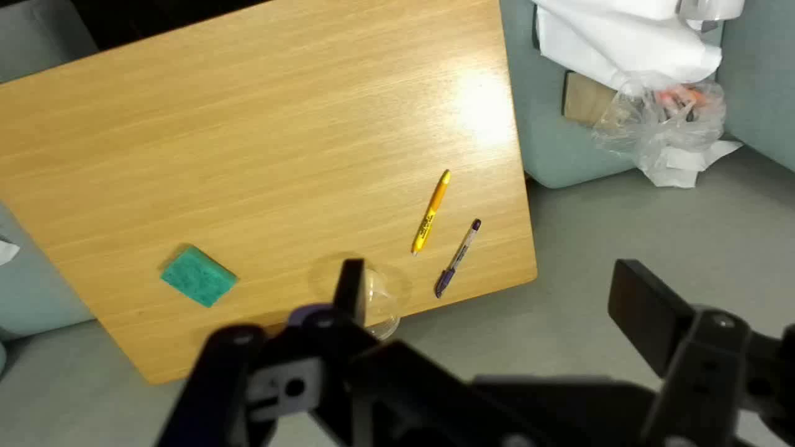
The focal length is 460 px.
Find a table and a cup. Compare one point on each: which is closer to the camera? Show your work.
Table: at (280, 123), depth ≈ 55.0 cm
Cup: at (381, 306), depth ≈ 71.6 cm
Depths: 55.0 < 71.6
Answer: table
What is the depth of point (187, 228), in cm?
61.0
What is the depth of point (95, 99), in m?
0.513
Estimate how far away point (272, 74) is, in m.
0.519
